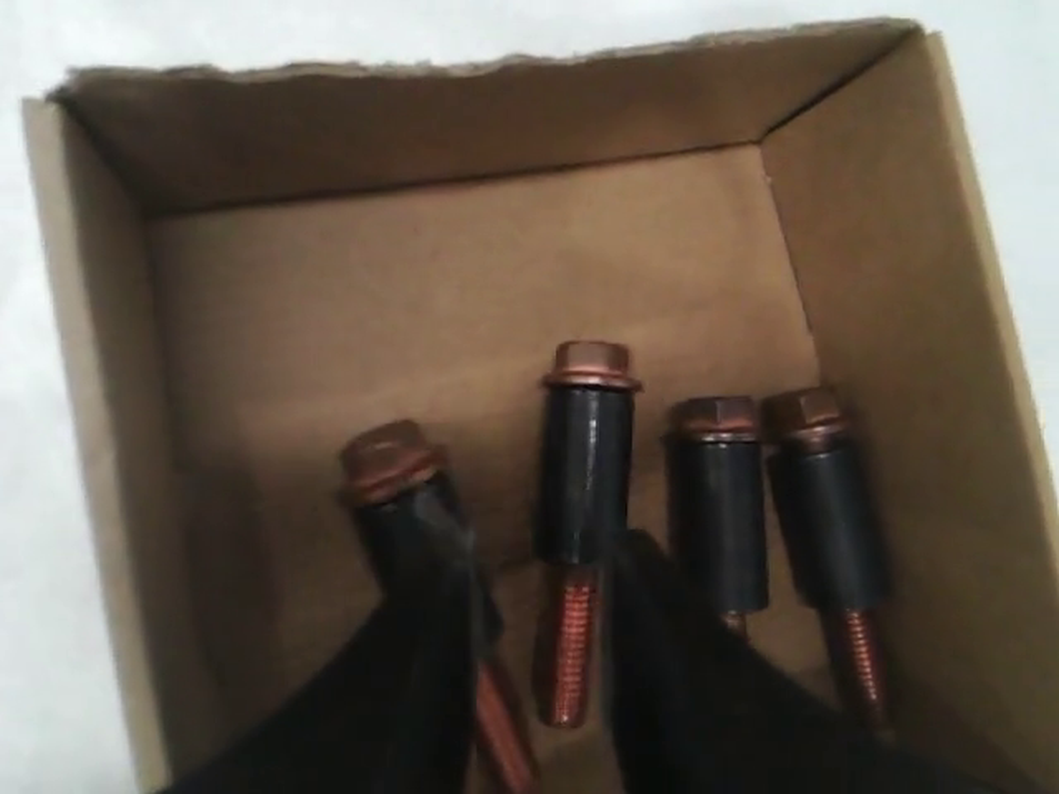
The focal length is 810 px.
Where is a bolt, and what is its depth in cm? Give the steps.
Pixel: (586, 450)
Edge pixels: (572, 726), (593, 341)
Size in the image = √((593 − 572)² + (726 − 341)²) = 386 px
Actual size ≈ 7.3 cm
Distance from the camera = focal length × actual size ÷ size in the image = 810 × 7.3 ÷ 386 = 15.3 cm
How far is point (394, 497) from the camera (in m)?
0.144
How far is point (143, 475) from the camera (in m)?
0.120
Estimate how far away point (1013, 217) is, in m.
0.222
